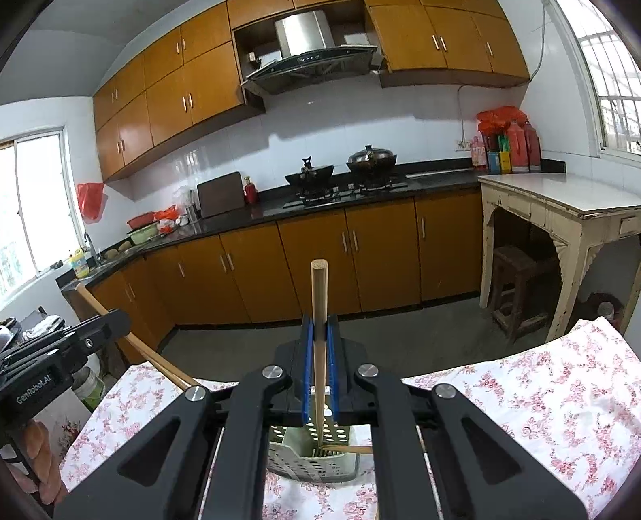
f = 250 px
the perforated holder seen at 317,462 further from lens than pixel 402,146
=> nope
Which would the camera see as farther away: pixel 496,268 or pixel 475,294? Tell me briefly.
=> For pixel 496,268 versus pixel 475,294, the deeper object is pixel 475,294.
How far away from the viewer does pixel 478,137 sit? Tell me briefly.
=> Pixel 478,137 sits 143 centimeters from the camera.
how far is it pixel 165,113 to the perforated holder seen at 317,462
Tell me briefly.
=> Measured in 3D, the distance from pixel 165,113 to the perforated holder seen at 317,462 is 206 centimeters.
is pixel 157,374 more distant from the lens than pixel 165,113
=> nope
